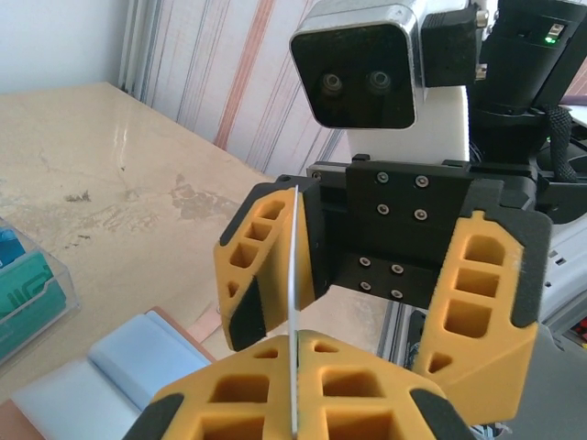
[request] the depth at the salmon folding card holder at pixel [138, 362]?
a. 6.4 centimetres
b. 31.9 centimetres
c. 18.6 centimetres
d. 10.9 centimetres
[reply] b. 31.9 centimetres
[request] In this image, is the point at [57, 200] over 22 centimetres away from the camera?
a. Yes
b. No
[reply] a. Yes
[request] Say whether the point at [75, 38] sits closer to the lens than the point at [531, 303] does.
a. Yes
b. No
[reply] b. No
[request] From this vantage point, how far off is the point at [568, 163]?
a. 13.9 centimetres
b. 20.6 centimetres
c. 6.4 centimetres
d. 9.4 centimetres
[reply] b. 20.6 centimetres
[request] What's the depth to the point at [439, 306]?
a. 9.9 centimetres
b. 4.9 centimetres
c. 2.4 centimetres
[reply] a. 9.9 centimetres
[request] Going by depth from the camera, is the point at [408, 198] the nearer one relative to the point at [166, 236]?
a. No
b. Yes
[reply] b. Yes
